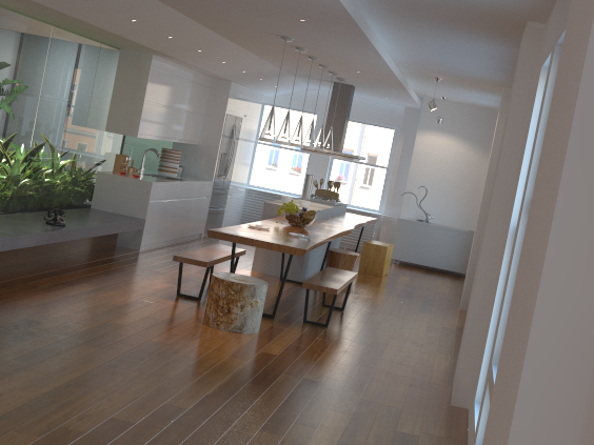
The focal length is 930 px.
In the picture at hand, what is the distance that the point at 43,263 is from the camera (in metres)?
9.14

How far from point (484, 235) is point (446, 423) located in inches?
51.4

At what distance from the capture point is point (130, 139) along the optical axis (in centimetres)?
1198

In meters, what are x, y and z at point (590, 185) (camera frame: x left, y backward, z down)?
(-0.54, -1.67, -0.07)

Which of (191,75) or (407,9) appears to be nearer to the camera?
(407,9)

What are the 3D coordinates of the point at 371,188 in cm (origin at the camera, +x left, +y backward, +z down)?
(-126, -1578, -57)

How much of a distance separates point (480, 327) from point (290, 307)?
10.0ft

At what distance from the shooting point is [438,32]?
7.58 m

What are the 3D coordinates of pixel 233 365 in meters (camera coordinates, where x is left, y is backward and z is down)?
(0.43, -6.51, 0.98)

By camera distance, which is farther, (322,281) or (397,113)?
(397,113)

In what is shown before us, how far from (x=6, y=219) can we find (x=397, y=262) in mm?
7451

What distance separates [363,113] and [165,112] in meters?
4.74

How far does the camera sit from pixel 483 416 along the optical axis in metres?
4.84

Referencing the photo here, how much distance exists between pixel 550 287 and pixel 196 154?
474 inches

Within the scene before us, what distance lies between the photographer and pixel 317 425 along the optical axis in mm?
5460

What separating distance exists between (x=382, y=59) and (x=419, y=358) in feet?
9.49

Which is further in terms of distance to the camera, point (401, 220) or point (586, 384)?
point (401, 220)

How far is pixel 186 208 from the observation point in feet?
41.2

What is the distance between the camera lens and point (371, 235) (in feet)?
51.4

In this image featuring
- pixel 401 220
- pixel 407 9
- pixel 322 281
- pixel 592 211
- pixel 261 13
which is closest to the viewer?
pixel 592 211

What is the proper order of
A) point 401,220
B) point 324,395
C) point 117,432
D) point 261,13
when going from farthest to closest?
1. point 401,220
2. point 261,13
3. point 324,395
4. point 117,432

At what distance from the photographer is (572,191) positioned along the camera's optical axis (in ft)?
5.51

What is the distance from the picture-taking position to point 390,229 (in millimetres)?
15569
